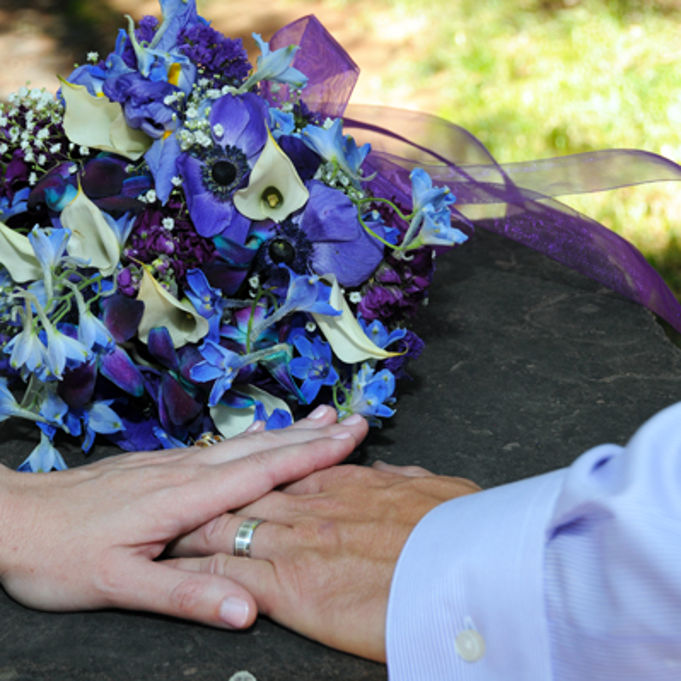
**From end to end, how long is the purple flower seen at column 224, row 166?
[1] 6.6cm
[2] 9.9cm**
[1] 6.6cm

**What depth would a depth sensor at the camera report for the purple flower seen at column 224, row 166?
[1] 80.9cm
[2] 57.6cm**
[2] 57.6cm

**In the actual world, the purple flower seen at column 224, row 166 is how far from the small white flower cluster seen at column 29, row 125?
[1] 25.0cm
[2] 16.2cm
[3] 10.5cm
[4] 38.6cm**
[3] 10.5cm

